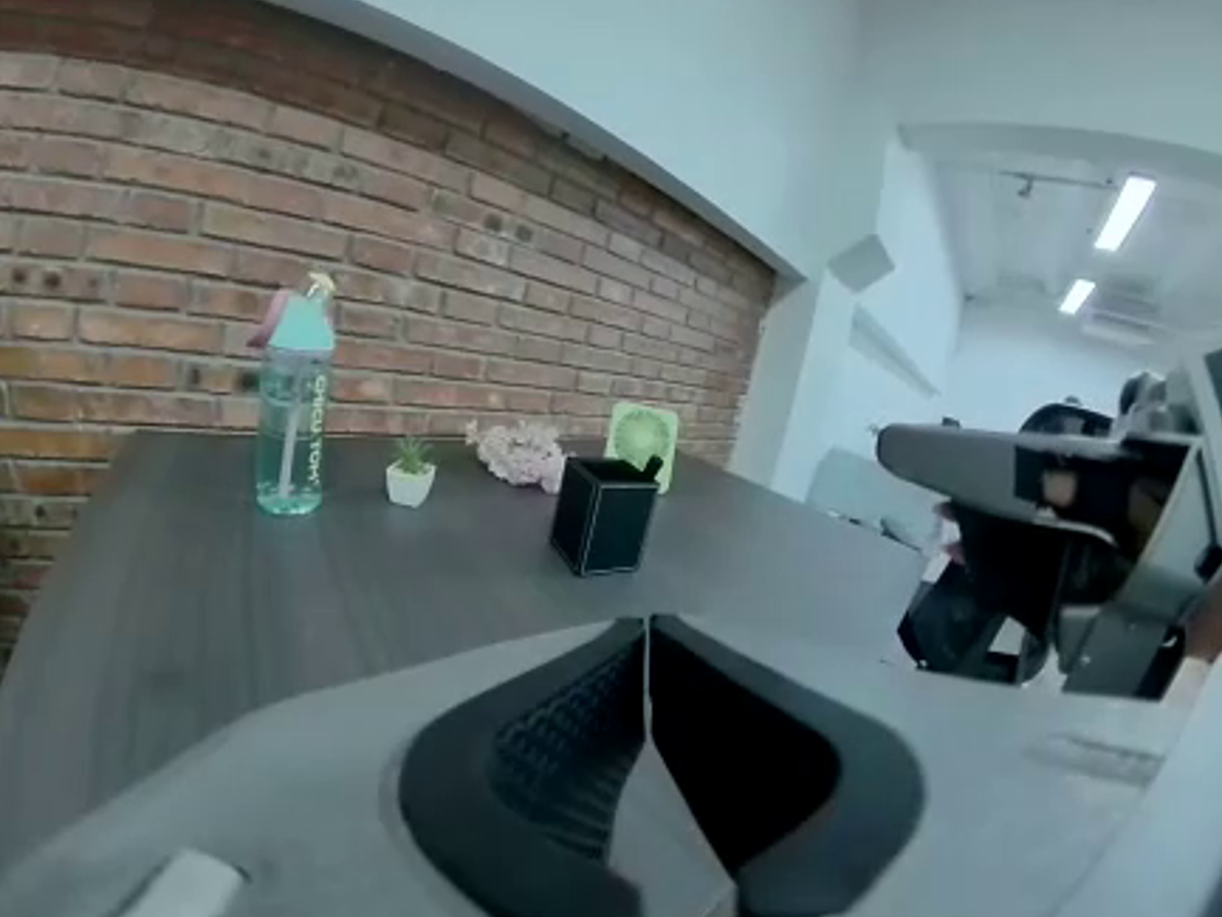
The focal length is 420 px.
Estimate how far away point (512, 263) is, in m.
0.839
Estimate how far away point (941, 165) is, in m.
2.726
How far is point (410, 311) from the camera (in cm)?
71.6
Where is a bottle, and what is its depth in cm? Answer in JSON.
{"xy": [300, 342], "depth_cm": 37.8}
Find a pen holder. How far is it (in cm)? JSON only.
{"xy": [608, 498], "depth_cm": 46.9}
